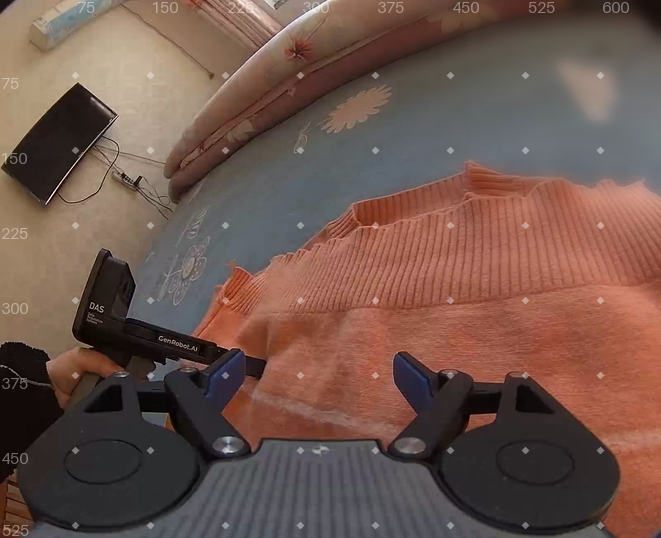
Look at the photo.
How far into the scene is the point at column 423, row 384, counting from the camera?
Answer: 9.8 cm
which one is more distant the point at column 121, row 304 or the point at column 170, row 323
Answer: The point at column 170, row 323
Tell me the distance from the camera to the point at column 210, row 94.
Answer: 197.3 cm
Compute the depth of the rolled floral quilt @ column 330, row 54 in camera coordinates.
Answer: 54.3 cm
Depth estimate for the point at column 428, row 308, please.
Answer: 18.6 cm
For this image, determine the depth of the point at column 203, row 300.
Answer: 48.4 cm
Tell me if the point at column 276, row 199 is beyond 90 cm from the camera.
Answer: No
